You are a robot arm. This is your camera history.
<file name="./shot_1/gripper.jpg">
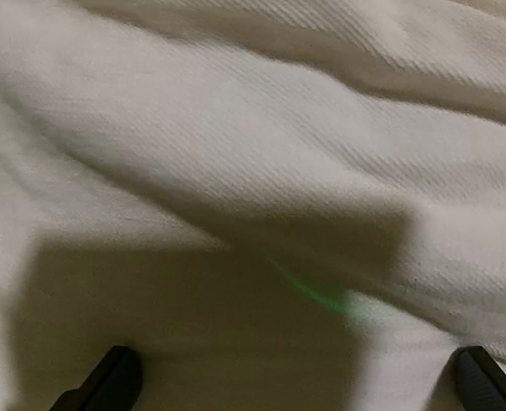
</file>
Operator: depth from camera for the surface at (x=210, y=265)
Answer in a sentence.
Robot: Its depth is about 103 mm.
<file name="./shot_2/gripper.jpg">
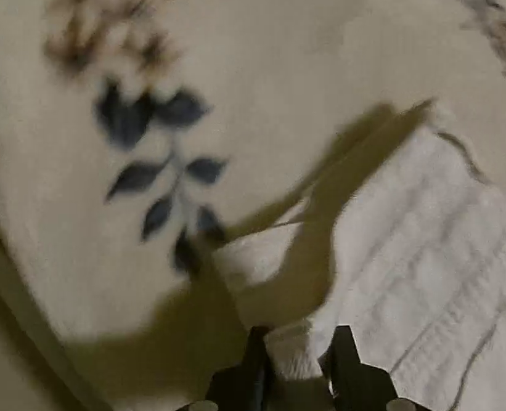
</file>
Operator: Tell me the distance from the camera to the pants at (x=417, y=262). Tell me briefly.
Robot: Roughly 152 mm.
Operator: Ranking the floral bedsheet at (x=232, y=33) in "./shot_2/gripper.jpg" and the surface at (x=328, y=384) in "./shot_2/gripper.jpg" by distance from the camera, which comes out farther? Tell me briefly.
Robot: The floral bedsheet at (x=232, y=33) in "./shot_2/gripper.jpg", I'd say.
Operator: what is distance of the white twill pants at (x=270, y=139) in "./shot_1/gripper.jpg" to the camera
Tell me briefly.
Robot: Roughly 91 mm from the viewpoint.
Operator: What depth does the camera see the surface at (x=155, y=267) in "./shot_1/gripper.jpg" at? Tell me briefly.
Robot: Around 105 mm.
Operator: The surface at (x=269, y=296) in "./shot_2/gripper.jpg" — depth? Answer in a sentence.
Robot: It's roughly 126 mm from the lens.
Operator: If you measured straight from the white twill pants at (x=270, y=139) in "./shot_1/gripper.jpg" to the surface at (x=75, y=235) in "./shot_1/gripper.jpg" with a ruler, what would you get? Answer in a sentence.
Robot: They're about 66 mm apart.
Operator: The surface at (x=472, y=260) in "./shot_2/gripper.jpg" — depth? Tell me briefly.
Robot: Maybe 162 mm.
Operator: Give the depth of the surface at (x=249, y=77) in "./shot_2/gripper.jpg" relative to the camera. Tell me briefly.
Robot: Approximately 169 mm.
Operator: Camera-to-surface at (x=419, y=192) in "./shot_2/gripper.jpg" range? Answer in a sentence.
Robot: I'd say 158 mm.
